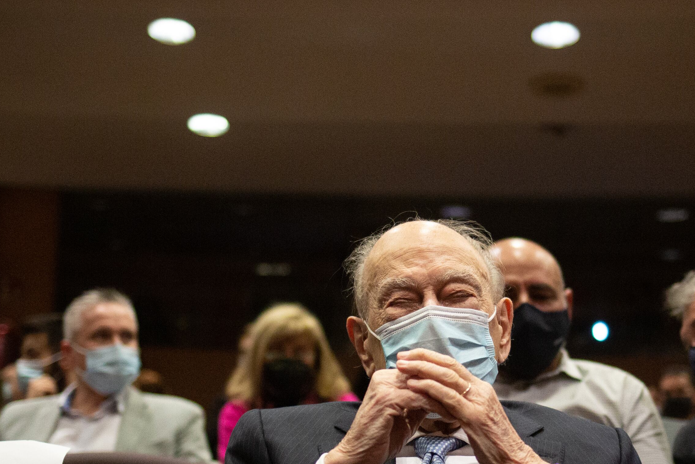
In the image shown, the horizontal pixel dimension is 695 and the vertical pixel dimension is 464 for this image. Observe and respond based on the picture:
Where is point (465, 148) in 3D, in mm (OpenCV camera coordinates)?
(840, -588, 7239)

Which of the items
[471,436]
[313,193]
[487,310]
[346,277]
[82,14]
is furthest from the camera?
[313,193]

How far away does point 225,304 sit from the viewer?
8.84 m

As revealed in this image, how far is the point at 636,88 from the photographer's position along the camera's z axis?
19.6 feet

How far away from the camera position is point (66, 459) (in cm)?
218

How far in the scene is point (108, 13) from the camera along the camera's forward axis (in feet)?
17.4

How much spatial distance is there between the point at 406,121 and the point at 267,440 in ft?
16.7

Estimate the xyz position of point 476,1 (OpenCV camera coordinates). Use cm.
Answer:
(63, -110, 497)

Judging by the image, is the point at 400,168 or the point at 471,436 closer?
the point at 471,436

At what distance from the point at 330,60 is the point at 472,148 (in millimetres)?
1776

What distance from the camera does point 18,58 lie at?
6005mm

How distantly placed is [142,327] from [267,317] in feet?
15.1

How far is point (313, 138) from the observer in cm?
722

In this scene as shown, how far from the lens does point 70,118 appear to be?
23.0ft

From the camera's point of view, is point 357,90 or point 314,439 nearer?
point 314,439

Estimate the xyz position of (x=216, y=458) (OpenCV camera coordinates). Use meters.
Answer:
(-0.60, 1.04, 4.69)

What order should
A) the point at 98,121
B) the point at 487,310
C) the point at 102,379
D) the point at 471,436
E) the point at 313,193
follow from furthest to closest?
the point at 313,193 → the point at 98,121 → the point at 102,379 → the point at 487,310 → the point at 471,436

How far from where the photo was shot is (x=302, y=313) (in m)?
4.52

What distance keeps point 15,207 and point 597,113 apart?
5018 mm

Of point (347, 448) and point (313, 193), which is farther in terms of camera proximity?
point (313, 193)

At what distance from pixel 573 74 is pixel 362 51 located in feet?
3.96

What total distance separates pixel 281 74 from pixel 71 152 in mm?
2380

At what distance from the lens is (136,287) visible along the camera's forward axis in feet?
29.1
